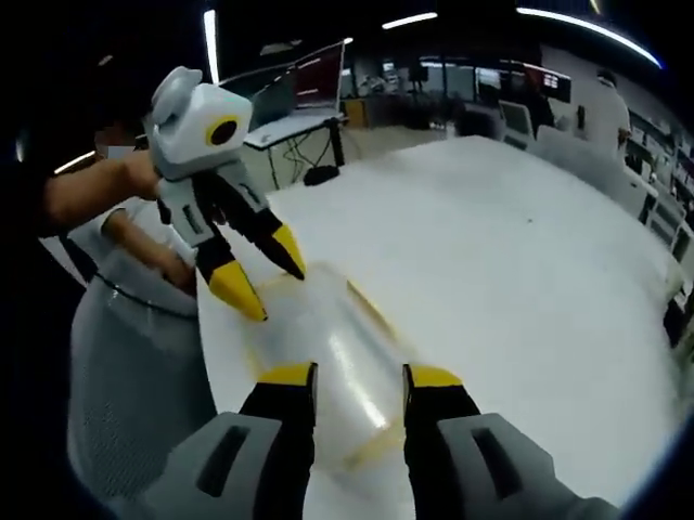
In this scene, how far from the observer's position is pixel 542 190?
0.447 metres

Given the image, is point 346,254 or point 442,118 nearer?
point 346,254

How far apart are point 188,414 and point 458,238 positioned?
45.8cm

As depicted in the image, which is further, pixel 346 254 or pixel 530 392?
pixel 346 254

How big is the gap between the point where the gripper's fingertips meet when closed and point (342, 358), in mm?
110

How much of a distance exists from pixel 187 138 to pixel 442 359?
28.9 cm

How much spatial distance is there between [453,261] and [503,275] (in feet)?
0.252

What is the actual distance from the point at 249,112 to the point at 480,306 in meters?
0.307

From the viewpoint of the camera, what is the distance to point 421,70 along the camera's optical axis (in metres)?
3.217

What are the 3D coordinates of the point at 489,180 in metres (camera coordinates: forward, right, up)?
(0.488, 0.339, 0.211)

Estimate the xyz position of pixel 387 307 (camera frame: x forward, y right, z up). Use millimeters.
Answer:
(265, 37, -52)

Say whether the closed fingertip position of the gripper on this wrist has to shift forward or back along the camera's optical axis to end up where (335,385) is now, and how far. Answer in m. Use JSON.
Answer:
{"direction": "forward", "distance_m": 0.076}

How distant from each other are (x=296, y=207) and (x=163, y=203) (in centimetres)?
36.4

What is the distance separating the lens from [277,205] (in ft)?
1.643

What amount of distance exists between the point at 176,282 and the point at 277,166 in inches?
25.76

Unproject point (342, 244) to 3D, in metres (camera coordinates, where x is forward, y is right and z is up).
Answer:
(0.361, -0.023, 0.029)

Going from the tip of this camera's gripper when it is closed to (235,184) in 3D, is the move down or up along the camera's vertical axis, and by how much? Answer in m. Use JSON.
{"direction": "up", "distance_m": 0.124}

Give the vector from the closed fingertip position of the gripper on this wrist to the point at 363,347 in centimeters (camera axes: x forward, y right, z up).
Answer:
(10.4, -0.4, -3.4)

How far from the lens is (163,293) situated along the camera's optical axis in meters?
0.248

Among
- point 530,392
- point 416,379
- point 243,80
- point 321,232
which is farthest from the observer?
point 243,80

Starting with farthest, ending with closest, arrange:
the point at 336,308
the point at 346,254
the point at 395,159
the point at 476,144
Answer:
the point at 476,144 > the point at 395,159 > the point at 346,254 > the point at 336,308

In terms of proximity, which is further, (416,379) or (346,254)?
(346,254)

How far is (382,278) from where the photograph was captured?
0.298m

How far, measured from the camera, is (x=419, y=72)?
10.698 feet

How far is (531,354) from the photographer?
0.607 feet

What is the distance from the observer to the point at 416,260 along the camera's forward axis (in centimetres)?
31.5

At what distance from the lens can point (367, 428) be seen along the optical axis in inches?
6.62
